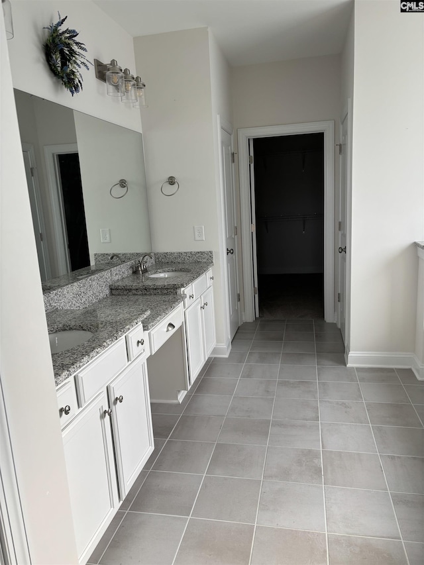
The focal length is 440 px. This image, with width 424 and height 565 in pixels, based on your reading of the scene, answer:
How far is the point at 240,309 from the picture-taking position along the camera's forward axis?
4.84 m

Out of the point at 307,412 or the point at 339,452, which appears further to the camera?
the point at 307,412

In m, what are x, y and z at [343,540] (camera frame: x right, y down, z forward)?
(0.54, 1.05, 1.78)

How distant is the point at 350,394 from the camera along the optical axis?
121 inches

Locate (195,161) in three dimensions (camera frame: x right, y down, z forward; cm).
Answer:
(-14, -101, 366)

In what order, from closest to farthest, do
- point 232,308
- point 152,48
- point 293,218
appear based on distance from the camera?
1. point 152,48
2. point 232,308
3. point 293,218

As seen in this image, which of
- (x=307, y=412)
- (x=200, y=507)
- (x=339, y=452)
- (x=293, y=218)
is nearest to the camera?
(x=200, y=507)

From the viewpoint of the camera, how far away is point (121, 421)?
188 centimetres

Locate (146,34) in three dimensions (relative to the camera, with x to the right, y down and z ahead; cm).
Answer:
(-52, -198, 349)

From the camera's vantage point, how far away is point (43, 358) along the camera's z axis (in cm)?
117

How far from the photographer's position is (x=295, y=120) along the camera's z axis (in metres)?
4.40

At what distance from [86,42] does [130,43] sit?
0.86 m

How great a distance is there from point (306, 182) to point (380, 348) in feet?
13.8

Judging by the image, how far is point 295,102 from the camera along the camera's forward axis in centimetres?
437

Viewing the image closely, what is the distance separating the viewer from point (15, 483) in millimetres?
1038

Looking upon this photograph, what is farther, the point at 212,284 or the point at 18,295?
the point at 212,284

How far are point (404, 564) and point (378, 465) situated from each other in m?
0.63

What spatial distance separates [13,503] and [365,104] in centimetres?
321

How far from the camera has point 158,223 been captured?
151 inches

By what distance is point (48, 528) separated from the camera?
118cm

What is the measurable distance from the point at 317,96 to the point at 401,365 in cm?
268

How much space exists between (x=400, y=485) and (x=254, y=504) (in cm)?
72

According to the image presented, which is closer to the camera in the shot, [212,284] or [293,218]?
[212,284]
